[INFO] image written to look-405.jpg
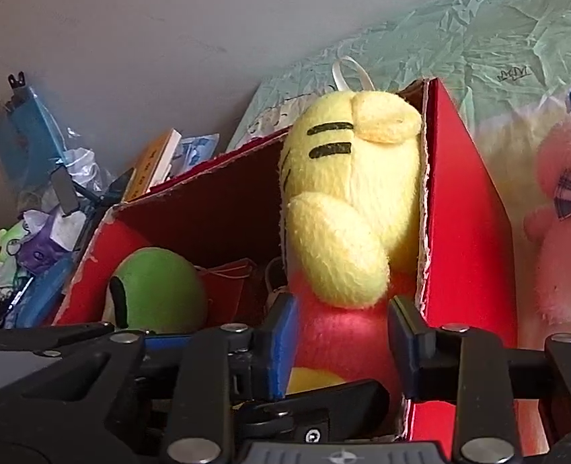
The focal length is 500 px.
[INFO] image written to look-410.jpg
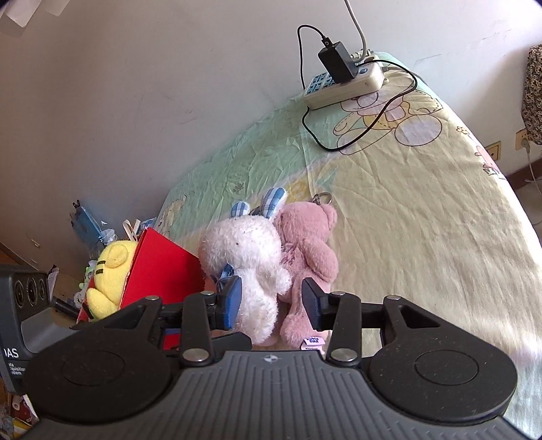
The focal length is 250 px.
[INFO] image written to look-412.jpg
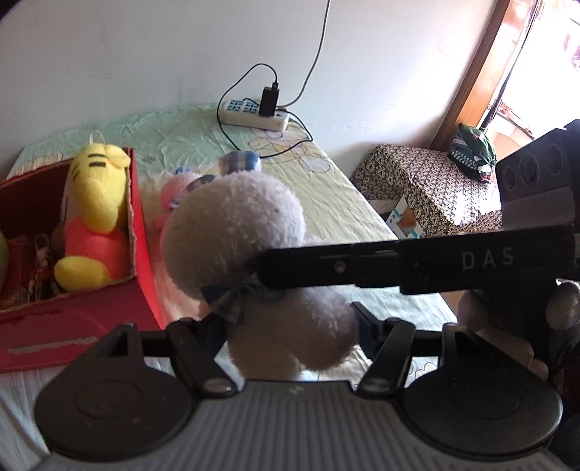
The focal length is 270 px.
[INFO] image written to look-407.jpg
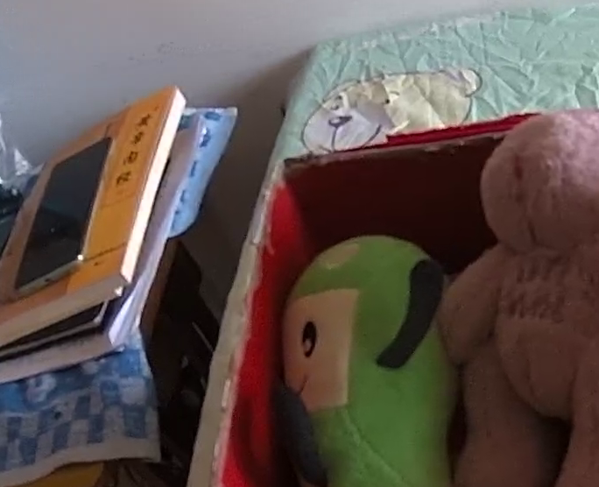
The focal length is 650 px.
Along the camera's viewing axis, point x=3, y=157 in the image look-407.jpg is 75.7 centimeters out.
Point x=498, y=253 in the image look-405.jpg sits 26.5 centimeters from the camera.
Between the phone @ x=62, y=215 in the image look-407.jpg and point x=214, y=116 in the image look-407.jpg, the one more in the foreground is the phone @ x=62, y=215 in the image look-407.jpg.
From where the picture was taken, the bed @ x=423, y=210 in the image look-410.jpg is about 21.3 centimeters away.
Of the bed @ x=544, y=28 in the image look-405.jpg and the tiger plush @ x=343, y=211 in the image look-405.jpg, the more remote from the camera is the bed.
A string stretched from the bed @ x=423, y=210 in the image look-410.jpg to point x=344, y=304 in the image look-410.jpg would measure 17.9 centimeters.
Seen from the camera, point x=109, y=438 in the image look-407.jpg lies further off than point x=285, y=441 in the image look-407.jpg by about 18.6 centimeters.
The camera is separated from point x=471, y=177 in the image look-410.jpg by 18.8 centimeters.
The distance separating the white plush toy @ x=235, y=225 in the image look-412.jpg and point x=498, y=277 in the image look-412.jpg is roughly 10.1 centimeters.
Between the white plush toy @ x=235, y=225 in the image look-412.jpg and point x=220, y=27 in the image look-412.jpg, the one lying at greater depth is point x=220, y=27 in the image look-412.jpg.
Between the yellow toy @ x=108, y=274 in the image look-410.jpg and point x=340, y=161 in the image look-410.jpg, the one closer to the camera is the yellow toy @ x=108, y=274 in the image look-410.jpg.
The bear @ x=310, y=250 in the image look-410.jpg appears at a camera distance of 22.9 centimeters.
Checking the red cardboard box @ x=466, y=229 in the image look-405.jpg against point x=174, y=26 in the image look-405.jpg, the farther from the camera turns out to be point x=174, y=26 in the image look-405.jpg.
